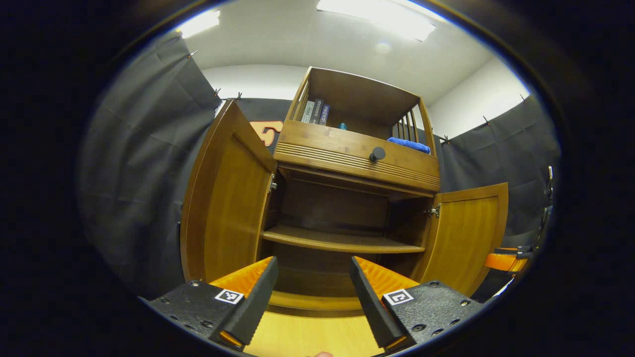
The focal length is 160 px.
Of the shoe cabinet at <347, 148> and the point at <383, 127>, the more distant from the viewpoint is the point at <383, 127>.
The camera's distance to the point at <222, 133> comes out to 16 centimetres.
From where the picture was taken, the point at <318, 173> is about 42 centimetres away.
